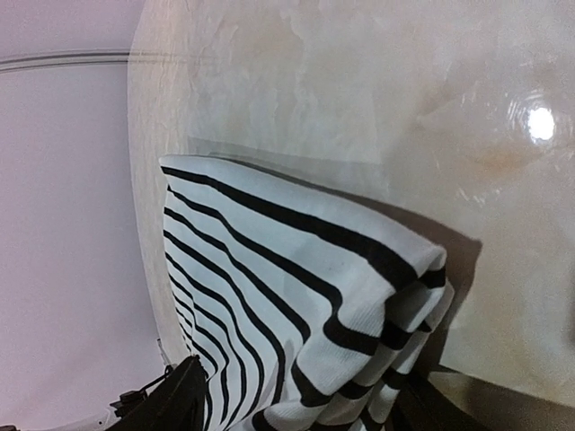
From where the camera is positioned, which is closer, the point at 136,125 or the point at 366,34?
the point at 366,34

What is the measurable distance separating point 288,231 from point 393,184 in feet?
0.12

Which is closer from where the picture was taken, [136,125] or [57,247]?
[136,125]

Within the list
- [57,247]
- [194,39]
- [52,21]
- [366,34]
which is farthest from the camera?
[57,247]

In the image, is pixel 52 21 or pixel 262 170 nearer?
pixel 262 170

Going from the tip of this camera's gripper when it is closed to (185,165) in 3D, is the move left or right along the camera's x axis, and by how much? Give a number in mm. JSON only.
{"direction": "left", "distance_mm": 64}

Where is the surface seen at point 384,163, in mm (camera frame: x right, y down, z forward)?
(29, -15, 88)

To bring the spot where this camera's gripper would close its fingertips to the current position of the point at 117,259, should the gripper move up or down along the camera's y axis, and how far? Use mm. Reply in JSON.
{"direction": "down", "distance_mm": 53}

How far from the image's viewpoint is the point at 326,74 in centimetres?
10.1

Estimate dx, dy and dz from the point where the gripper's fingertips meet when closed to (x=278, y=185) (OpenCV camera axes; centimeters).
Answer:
(-0.5, -6.3, 1.7)

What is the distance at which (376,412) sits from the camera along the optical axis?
70 mm

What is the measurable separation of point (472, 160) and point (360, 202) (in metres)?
0.04

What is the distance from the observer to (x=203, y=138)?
207mm

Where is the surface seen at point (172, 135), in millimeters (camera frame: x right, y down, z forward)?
(-116, -78, 282)

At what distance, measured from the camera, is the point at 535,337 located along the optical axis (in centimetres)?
5.3

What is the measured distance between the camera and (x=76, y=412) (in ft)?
1.78

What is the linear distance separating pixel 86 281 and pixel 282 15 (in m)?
0.72

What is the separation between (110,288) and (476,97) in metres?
0.77

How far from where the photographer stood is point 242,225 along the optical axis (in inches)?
5.11

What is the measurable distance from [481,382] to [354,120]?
0.293 ft

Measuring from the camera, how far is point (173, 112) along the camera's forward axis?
0.888 ft

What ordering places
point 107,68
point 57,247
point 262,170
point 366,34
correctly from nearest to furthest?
point 366,34 < point 262,170 < point 57,247 < point 107,68

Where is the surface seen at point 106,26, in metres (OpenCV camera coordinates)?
(-0.379, -0.390, 0.475)

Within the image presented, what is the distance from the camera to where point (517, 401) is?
2.19 inches

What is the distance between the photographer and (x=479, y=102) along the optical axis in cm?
6.0

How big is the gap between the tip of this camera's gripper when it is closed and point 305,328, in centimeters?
1.7

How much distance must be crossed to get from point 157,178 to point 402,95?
0.35m
